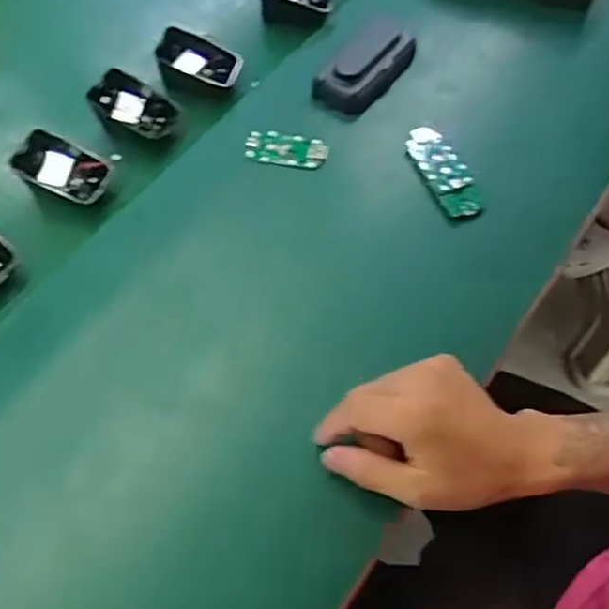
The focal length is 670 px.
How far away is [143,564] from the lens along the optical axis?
1.684 ft

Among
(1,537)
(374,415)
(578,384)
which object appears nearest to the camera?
(374,415)

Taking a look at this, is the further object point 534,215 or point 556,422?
point 534,215

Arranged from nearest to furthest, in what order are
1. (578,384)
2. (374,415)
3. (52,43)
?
(374,415), (52,43), (578,384)

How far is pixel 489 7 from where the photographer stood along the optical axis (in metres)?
0.674

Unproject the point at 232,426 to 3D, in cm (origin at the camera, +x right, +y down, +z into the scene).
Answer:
(-5.7, 9.7, 53.0)

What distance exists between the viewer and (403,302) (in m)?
0.644

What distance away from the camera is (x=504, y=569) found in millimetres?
536

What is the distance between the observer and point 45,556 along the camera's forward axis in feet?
1.605

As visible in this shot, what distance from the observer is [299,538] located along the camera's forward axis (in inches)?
21.45

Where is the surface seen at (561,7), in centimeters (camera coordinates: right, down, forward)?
(25.9, -29.9, 67.0)

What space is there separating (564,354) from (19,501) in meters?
1.050

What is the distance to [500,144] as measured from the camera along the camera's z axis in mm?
719

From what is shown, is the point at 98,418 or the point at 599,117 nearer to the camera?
the point at 98,418

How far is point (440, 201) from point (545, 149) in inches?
10.88

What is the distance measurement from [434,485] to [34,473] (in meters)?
0.294

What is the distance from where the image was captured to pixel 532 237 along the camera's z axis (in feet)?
2.611

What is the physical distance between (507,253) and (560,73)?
0.207 metres

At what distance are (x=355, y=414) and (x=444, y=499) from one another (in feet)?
0.235

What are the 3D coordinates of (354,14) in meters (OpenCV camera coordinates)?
(0.048, -0.281, 0.645)

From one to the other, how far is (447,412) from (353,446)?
61 millimetres

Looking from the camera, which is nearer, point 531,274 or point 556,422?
point 556,422

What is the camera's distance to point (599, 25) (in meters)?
0.664
